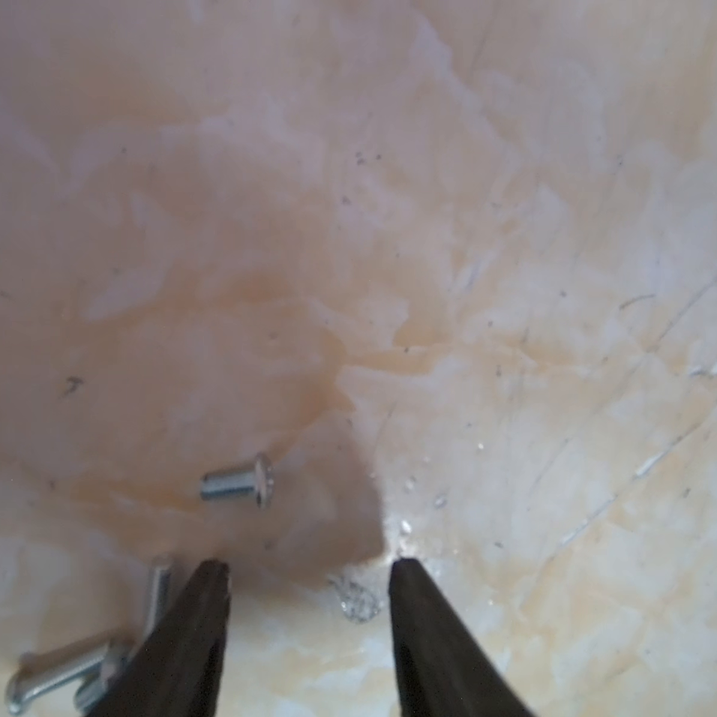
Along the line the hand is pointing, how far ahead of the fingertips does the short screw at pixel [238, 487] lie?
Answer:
1.0 cm
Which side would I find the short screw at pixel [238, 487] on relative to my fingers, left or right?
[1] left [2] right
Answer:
[1] left
